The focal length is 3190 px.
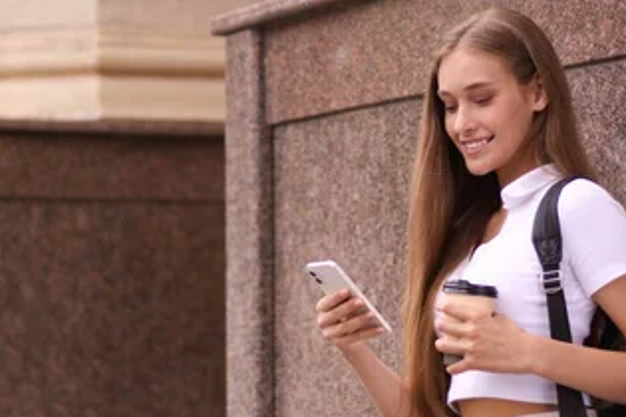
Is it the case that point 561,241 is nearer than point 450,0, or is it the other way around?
point 561,241

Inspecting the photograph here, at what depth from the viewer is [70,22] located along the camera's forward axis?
10905 millimetres

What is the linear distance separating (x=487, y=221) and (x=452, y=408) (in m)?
0.34

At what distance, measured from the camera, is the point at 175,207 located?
34.4ft

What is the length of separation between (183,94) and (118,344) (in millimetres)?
989

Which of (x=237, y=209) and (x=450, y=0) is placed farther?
(x=237, y=209)

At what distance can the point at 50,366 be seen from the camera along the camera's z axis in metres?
10.3

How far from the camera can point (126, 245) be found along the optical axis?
34.2 ft

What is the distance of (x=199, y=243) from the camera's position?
1053 cm

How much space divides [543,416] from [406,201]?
6.21 feet

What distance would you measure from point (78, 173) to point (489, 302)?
5471 millimetres

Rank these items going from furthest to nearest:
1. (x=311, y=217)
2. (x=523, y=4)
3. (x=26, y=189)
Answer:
(x=26, y=189) → (x=311, y=217) → (x=523, y=4)

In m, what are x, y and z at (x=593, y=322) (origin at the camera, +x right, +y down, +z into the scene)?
(0.45, 0.18, 5.14)

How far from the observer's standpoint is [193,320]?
34.5 ft

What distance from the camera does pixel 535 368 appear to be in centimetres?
492

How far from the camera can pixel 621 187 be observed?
5.69 meters

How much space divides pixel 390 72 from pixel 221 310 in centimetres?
360

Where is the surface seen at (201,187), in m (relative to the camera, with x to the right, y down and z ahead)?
(-0.37, -0.07, 10.51)

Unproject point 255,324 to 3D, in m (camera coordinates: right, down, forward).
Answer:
(-0.14, 0.29, 8.00)

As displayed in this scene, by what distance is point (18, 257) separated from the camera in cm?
1029

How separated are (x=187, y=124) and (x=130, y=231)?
0.42 metres

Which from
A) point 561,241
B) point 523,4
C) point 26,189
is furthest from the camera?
point 26,189

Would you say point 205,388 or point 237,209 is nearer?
point 237,209
